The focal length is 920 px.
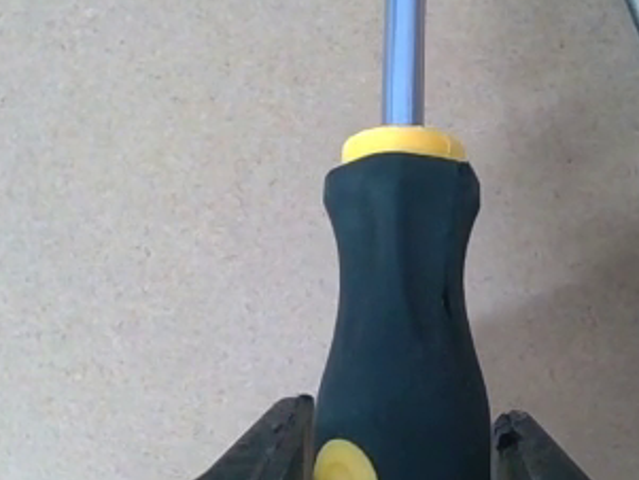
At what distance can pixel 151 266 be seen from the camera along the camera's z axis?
19.7 cm

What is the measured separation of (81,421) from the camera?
20.8cm

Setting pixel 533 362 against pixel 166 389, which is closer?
pixel 533 362

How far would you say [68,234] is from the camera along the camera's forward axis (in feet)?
0.67

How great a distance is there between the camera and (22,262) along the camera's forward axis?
21.1 cm

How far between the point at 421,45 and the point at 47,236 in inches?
4.32

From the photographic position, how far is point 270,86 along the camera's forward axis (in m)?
0.18

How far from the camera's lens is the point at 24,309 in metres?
0.21

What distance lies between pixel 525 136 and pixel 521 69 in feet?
0.04

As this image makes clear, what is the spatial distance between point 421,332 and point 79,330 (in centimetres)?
11.6

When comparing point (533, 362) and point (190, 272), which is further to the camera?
point (190, 272)

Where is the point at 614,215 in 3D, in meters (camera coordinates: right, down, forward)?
(0.053, -0.004, 0.160)

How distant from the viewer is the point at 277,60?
183 mm

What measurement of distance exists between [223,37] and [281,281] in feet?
0.16

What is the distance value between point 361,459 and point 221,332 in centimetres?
9.2

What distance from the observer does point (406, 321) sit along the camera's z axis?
11.0 centimetres

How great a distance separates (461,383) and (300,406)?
42 mm

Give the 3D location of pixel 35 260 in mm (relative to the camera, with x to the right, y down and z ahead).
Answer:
(-61, 5, 209)

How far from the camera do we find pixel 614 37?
0.518ft

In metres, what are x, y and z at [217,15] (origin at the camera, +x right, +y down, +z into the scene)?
(-0.019, -0.043, 0.187)

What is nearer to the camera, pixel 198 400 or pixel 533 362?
pixel 533 362
